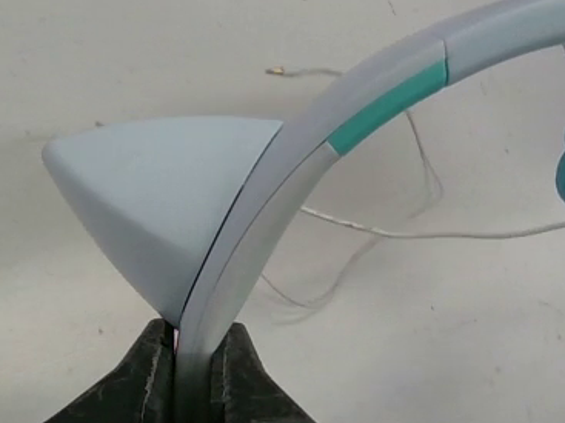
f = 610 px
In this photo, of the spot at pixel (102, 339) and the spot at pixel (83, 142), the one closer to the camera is the spot at pixel (83, 142).
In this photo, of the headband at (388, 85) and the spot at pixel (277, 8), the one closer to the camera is the headband at (388, 85).
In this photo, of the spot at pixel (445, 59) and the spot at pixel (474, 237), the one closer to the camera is the spot at pixel (445, 59).
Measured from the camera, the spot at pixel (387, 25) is 614 mm away.
